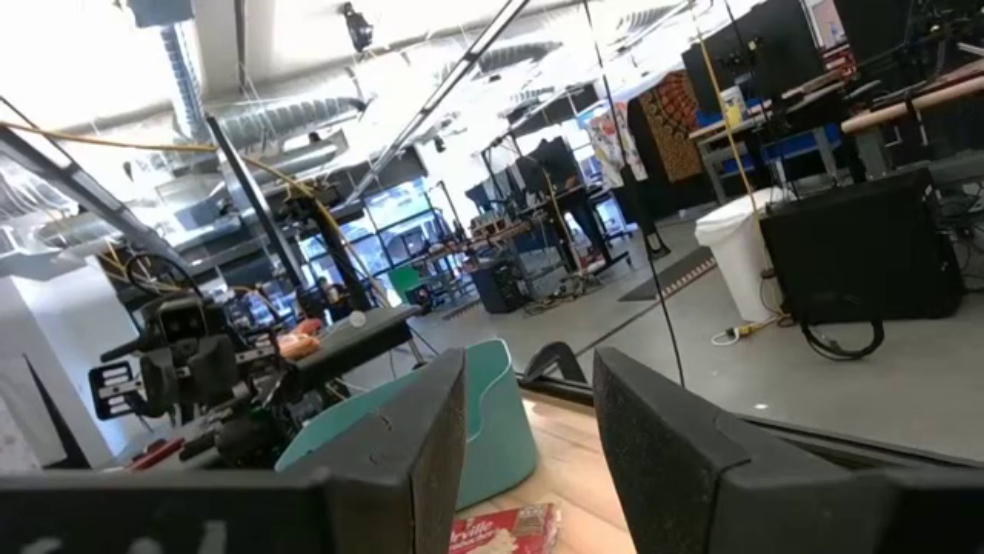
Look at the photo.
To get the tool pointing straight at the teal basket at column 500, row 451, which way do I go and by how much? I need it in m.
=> 0.001 m left, 0.283 m down
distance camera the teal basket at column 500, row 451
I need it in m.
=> 0.502 m
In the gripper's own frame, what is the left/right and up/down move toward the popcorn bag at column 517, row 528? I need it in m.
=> 0.013 m right, 0.306 m down
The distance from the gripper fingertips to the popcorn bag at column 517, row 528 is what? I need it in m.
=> 0.389 m
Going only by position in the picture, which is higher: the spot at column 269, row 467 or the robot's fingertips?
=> the robot's fingertips
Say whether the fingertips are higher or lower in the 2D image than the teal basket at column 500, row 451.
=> higher
